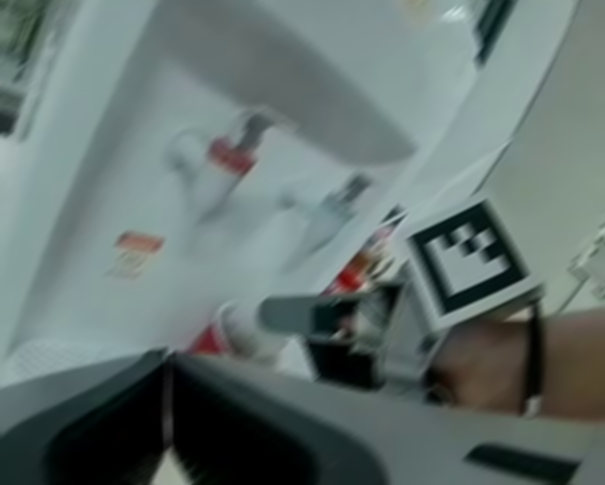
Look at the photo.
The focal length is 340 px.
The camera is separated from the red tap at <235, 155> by 16.2 cm.
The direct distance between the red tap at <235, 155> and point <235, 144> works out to 0.6 cm.
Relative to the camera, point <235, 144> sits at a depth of 16.1 cm.
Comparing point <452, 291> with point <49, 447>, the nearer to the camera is point <49, 447>.
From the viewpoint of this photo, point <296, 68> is 18.3 cm away.
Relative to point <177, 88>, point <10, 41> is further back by 37.7 cm.
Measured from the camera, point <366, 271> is 131.9 cm away.
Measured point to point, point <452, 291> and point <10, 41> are 103.0 cm apart.
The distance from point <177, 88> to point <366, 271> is 120.7 cm.
